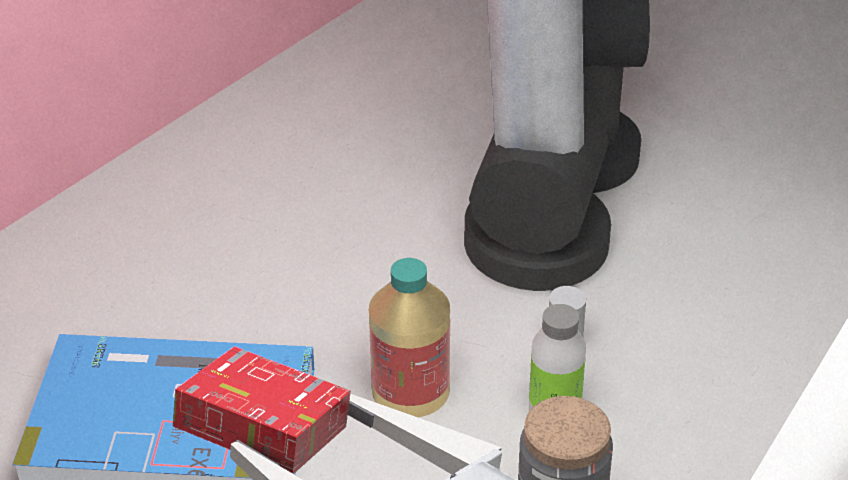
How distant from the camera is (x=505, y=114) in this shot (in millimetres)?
1425

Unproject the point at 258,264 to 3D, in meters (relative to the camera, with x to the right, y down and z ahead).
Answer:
(-0.158, 0.023, 1.539)

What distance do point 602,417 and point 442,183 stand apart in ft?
1.519

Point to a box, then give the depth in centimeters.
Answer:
[261,408], 97.8 centimeters

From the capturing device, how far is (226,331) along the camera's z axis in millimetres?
1468

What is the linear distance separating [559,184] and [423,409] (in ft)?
0.768

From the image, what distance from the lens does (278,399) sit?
0.989 meters

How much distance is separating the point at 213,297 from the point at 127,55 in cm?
28.4

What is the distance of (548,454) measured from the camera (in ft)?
3.942

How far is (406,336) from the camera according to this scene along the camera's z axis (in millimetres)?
1322

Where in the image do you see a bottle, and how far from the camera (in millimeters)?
(410, 341), 1325 millimeters

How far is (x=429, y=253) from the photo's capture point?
1549 millimetres

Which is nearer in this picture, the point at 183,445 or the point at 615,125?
the point at 183,445

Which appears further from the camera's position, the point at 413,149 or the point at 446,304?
the point at 413,149

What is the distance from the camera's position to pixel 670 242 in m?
1.560

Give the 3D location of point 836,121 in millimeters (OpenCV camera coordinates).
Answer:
(438, -126, 1709)

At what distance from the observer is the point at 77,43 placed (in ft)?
5.105

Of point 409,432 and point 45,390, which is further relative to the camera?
point 45,390

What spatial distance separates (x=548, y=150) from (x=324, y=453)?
33.4 cm
